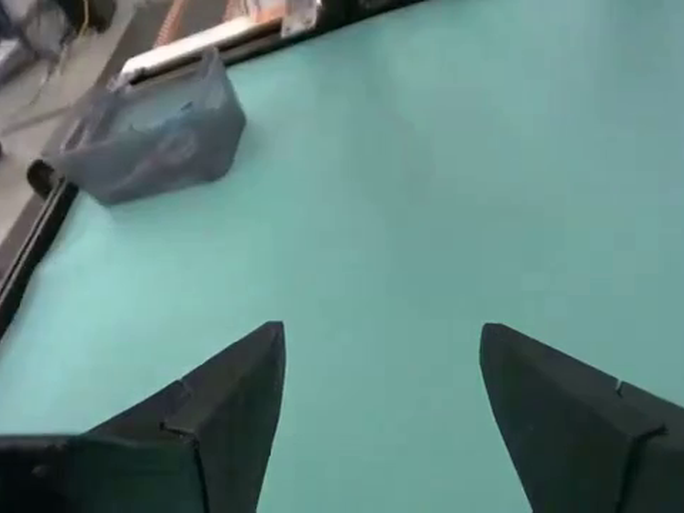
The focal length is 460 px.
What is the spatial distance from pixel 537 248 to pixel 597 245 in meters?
0.038

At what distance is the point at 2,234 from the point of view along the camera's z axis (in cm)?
231.7

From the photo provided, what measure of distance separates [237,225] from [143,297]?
109mm

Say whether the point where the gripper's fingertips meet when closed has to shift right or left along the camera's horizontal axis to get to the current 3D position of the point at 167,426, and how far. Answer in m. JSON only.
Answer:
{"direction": "left", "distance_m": 0.033}

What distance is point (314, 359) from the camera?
1.083ft

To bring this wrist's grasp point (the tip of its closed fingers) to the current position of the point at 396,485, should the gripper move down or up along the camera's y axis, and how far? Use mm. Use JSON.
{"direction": "down", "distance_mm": 111}

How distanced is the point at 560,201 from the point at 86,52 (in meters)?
4.144

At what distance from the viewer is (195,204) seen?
1.598 feet

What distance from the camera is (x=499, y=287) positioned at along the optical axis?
1.038 feet

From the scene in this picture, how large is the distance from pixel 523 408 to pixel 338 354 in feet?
0.808

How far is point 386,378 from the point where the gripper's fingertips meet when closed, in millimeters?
204

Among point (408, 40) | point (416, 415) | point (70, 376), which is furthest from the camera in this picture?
point (408, 40)

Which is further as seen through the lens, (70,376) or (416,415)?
(70,376)

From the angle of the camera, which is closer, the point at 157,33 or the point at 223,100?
the point at 223,100

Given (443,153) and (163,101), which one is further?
(163,101)

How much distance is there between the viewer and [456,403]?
11.00 inches

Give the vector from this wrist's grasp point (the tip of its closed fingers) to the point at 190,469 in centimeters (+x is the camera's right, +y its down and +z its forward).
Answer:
(-2.9, 0.6, -5.4)

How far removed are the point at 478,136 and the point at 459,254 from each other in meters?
0.131

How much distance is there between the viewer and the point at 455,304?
1.049 feet

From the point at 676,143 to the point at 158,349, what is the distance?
435mm

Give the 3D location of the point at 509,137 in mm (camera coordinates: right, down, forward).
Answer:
(145, -103, 398)

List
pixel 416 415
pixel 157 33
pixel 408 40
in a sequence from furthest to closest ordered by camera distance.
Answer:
pixel 157 33, pixel 408 40, pixel 416 415

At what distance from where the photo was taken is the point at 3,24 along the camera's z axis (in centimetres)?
349.4

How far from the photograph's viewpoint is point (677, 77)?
0.378m

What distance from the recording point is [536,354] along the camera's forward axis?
87 millimetres

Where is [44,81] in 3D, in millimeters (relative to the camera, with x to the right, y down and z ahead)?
(-2239, -1316, 3460)

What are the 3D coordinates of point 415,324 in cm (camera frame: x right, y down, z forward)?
(5.1, 4.7, 32.0)
